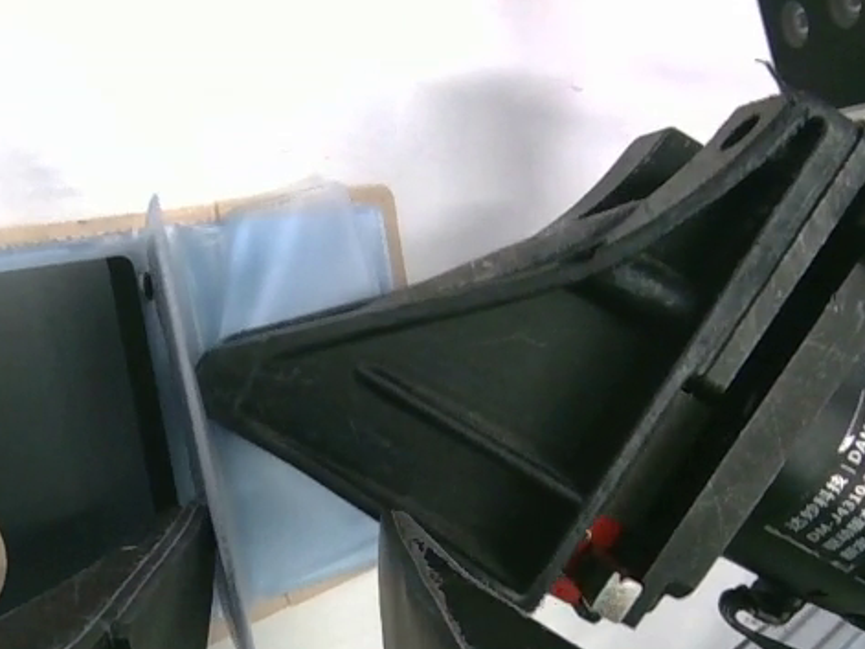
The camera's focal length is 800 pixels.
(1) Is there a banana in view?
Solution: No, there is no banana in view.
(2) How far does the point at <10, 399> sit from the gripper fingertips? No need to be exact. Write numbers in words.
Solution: Six centimetres.
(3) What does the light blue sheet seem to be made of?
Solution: Thin, translucent plastic
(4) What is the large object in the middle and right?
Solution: It is a black robotic arm or gripper part with a tapered, ribbed shape.
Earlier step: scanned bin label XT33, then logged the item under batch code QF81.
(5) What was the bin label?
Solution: XT33
